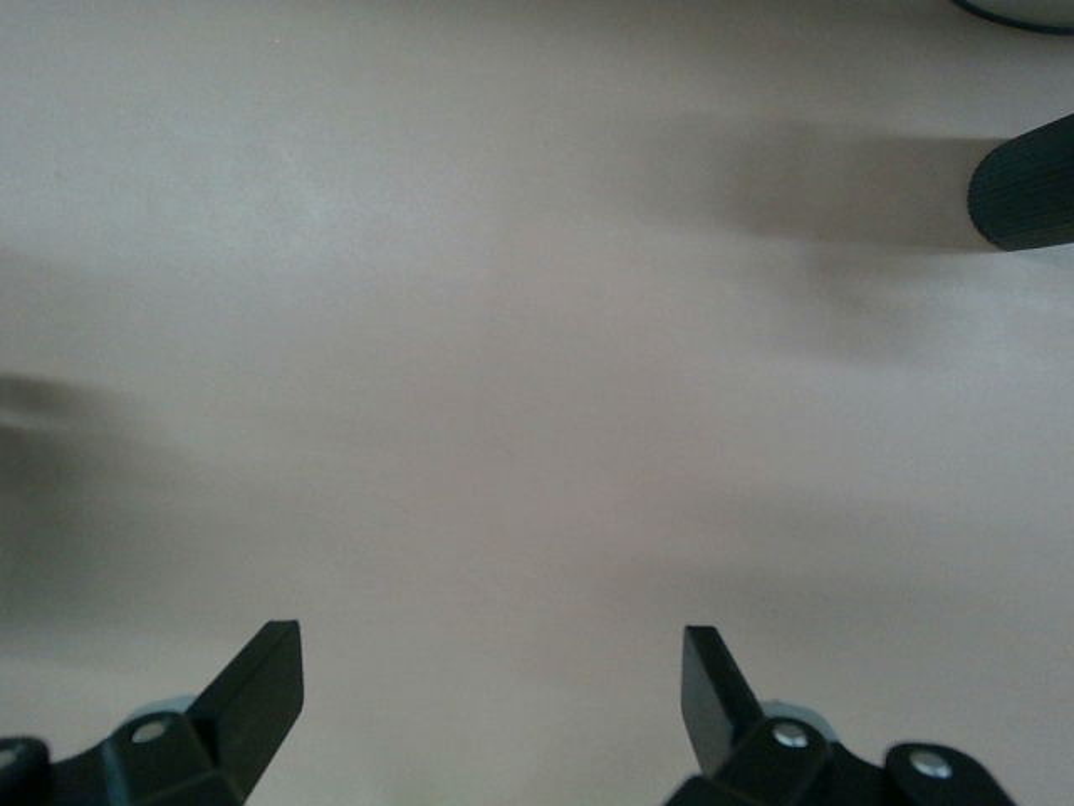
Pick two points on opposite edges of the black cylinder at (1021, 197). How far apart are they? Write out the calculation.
Physical size ≈ 8.7 cm
Endpoints: (1021, 136), (1021, 249)
Apparent size = 249 − 136 = 113 px
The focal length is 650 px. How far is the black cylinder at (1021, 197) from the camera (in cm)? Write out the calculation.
Depth = focal length × physical size ÷ apparent size = 650 × 8.7 ÷ 113 = 50.0 cm
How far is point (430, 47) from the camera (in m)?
0.552
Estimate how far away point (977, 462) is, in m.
0.588
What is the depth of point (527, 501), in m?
0.604
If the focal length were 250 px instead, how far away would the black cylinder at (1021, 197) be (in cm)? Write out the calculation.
Depth = focal length × physical size ÷ apparent size = 250 × 8.7 ÷ 113 = 19.2 cm
